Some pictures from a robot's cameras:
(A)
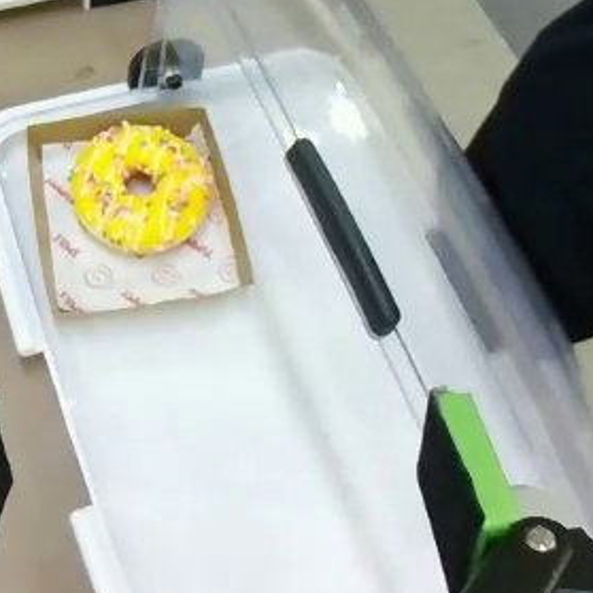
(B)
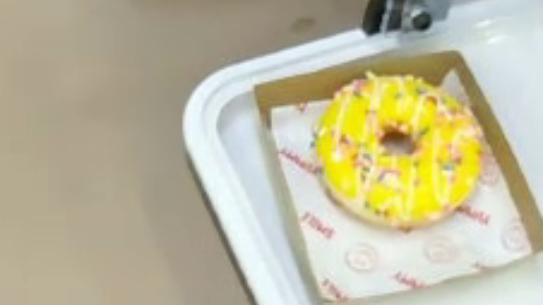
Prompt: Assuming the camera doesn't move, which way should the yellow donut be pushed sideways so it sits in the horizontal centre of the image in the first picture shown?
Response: right

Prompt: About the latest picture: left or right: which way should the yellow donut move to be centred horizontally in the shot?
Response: left

